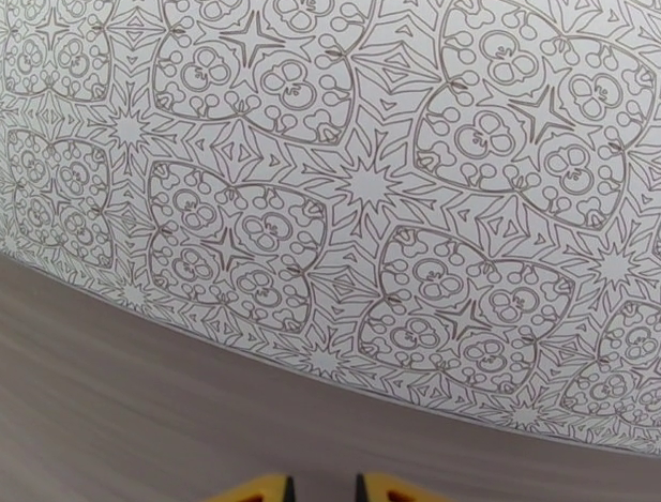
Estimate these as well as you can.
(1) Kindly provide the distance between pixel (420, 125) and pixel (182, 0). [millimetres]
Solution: Around 236 millimetres.
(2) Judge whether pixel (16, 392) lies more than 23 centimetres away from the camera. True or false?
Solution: True.
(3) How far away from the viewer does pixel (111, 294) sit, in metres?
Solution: Around 0.518 metres.
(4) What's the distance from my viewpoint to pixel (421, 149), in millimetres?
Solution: Around 356 millimetres.
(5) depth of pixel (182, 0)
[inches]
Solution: Around 13.1 inches.
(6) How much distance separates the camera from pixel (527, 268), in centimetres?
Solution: Around 38.0 centimetres.
